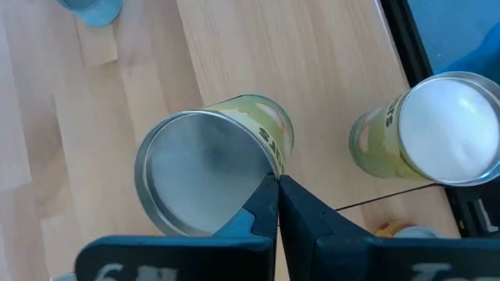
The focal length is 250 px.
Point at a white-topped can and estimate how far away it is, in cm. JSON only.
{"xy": [426, 137], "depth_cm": 14.9}
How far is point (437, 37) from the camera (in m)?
0.309
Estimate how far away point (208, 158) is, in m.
0.124
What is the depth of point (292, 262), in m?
0.079
